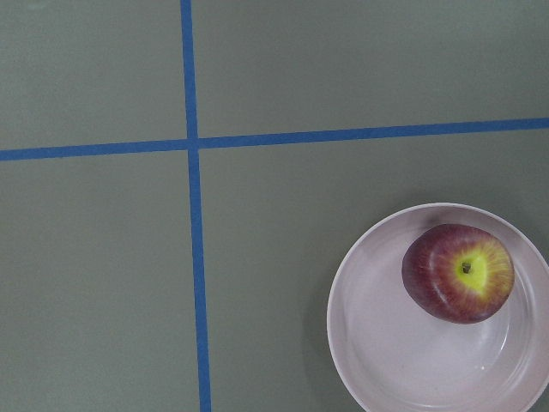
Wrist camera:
### I'd like the distance from the camera to the spot at (46, 107). No need to be exact. Reply in plain English.
38 cm or so.

### What's the camera depth reading for the plate at (403, 360)? No need to be exact. Reply in plain English.
It's 35 cm away.

### Is the apple at (459, 273) in excess of 17 cm from the lens? Write 1 for yes and 0 for no.
1

### How much distance separates the camera from the spot at (352, 290)? No need to be exact. Reply in plain English.
That's 36 cm.

### What distance separates the apple at (459, 273) from the plate at (403, 360)? No need to be exact. Reply in plain English.
Estimated: 11 cm.

### what is distance of the spot at (497, 360) to the camera
No need to be exact. Reply in plain English.
The spot at (497, 360) sits about 35 cm away.

### How far is the spot at (258, 285) from where the picture was taken? No need to be exact. Reply in plain English.
Estimated at 37 cm.

